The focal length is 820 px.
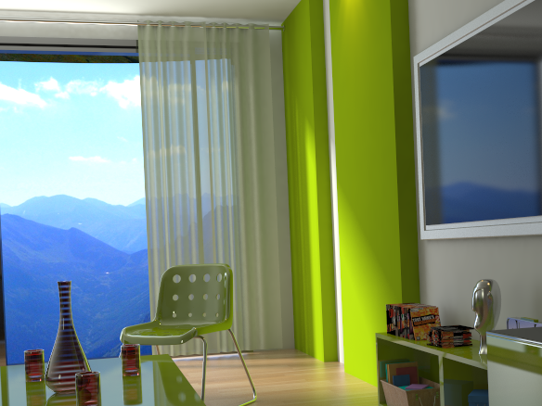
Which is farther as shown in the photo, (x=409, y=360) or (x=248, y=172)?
(x=248, y=172)

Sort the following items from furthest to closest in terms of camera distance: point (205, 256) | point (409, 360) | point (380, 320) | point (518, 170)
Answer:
point (205, 256), point (380, 320), point (409, 360), point (518, 170)

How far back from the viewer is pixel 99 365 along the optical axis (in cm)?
363

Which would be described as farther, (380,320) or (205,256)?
(205,256)

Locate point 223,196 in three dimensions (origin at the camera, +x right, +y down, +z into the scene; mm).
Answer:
(-370, -44, 6469)

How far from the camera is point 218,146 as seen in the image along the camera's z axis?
6.48 metres

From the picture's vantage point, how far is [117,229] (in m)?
12.5

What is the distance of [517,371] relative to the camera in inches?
80.1

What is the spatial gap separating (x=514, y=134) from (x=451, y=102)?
615mm

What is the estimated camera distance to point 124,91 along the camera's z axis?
497 inches

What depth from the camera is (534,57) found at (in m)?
3.05

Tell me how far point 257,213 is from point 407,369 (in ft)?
8.91

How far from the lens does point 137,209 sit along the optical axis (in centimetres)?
1255

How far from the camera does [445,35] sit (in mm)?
3891

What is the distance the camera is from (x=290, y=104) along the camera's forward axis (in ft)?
21.4

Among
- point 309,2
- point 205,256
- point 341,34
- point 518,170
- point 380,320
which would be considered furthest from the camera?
point 205,256

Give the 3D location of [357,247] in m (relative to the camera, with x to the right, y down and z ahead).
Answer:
(0.53, 0.27, 4.95)

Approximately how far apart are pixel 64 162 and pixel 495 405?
36.0ft

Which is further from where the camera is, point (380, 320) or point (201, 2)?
point (201, 2)

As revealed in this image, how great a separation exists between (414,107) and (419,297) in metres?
1.00

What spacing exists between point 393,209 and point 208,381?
68.3 inches

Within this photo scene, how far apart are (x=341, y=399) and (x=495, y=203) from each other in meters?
1.55

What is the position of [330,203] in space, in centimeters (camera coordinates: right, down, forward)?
(43, 0, 586)
